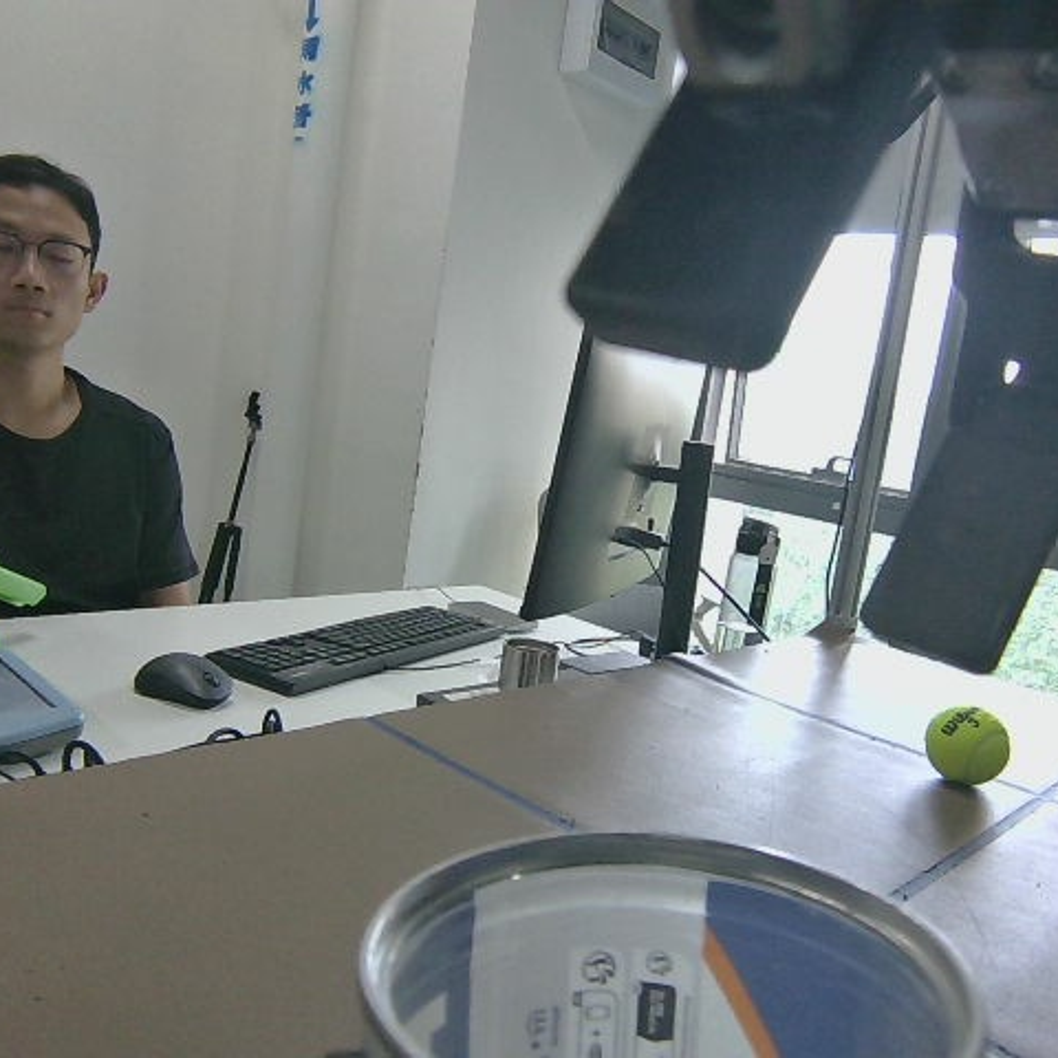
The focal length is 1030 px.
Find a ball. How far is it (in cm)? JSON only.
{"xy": [968, 743], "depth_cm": 83.2}
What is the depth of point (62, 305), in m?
1.309
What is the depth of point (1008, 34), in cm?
15.1
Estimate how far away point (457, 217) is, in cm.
240.1
